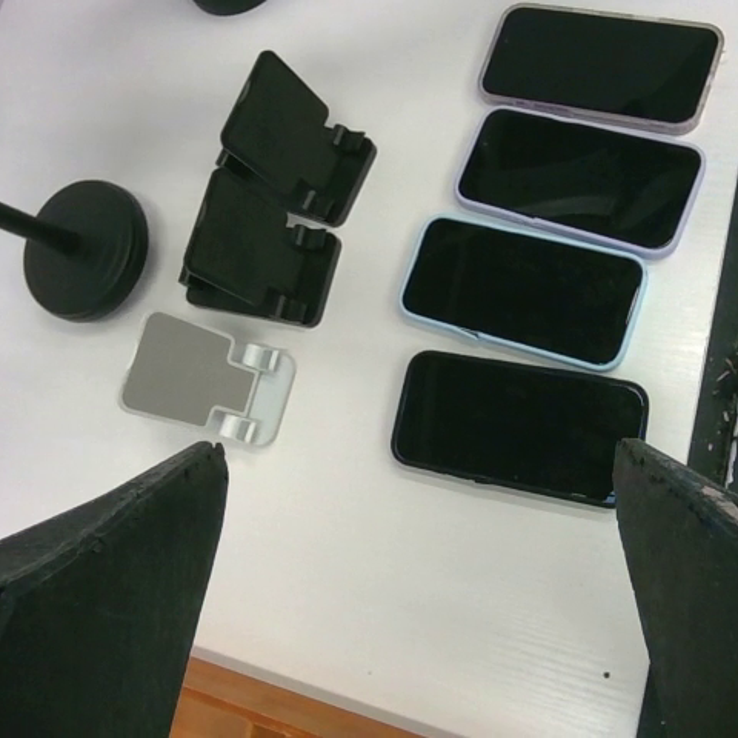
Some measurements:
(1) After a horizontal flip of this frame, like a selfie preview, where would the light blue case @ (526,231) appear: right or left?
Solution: left
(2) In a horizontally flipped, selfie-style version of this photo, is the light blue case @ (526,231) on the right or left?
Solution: left
